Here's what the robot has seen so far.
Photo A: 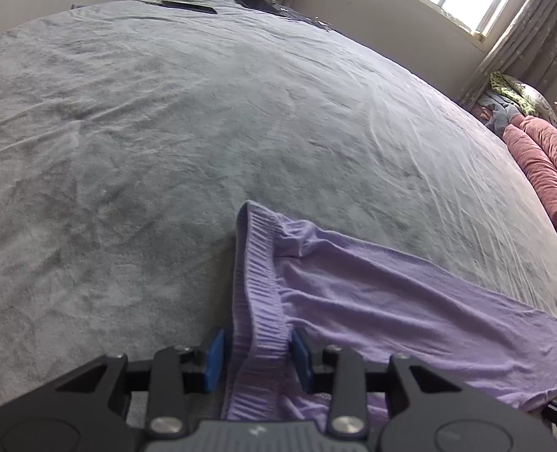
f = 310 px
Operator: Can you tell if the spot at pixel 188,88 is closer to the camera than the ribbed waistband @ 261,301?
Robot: No
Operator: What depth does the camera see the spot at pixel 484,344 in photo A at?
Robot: 23.2 cm
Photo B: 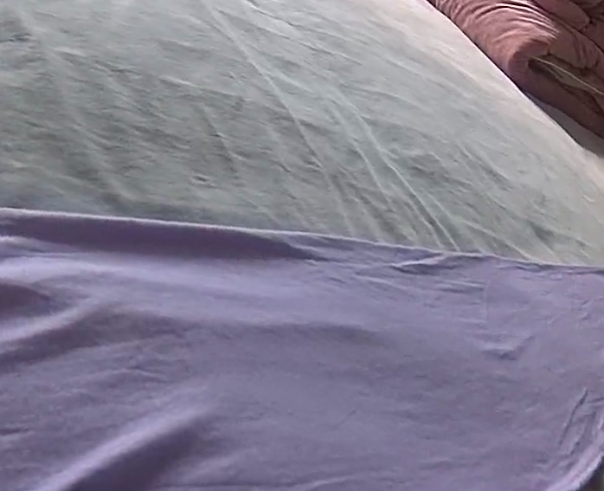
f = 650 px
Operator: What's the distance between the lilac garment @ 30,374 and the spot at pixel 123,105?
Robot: 19.2 cm
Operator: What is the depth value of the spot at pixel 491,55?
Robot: 105.3 cm
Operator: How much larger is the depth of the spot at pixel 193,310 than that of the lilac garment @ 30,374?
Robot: 5.5 cm
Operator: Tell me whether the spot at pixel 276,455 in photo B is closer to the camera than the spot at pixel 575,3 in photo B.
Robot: Yes
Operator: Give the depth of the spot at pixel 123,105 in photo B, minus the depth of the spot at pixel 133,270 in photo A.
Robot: 15.7 cm
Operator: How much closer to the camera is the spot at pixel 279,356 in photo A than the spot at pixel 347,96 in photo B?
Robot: 36.7 cm
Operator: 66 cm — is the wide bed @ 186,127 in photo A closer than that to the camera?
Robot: Yes
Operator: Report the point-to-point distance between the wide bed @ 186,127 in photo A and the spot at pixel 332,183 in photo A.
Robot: 14.7 cm
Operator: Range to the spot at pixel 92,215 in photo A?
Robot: 17.7 cm
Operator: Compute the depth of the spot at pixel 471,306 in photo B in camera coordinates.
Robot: 33.9 cm
